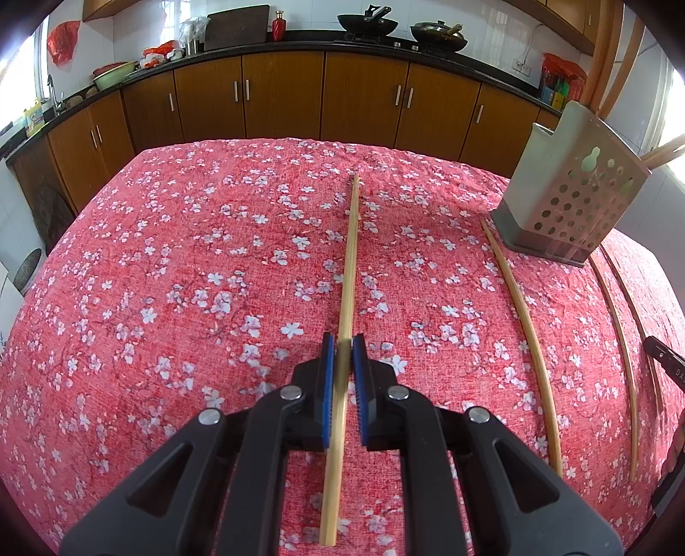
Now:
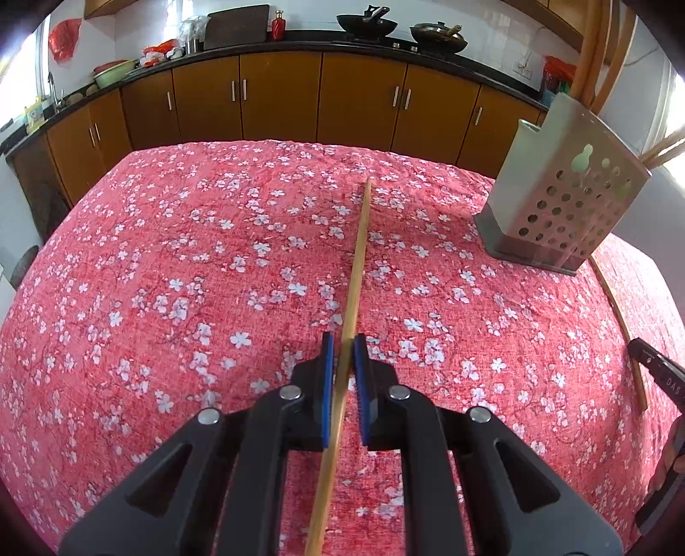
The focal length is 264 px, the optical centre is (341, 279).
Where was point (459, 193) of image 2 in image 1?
[475, 191]
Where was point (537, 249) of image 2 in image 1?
[549, 242]
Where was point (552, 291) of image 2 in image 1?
[564, 280]
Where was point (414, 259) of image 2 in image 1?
[443, 251]
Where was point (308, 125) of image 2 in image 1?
[312, 125]
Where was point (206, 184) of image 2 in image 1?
[233, 180]
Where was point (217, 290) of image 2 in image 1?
[261, 282]
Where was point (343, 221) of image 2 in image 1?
[375, 216]
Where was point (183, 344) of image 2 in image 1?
[230, 338]
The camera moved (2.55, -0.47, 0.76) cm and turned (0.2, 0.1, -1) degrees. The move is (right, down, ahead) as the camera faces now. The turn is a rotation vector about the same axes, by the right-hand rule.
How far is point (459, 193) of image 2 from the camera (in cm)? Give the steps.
Match in image 1: (475, 191)
Lens distortion: too large to triangulate
Estimated depth ~ 24.6 cm
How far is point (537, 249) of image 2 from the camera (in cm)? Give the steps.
Match in image 1: (549, 242)
Lens distortion: too large to triangulate
Estimated depth ~ 18.0 cm
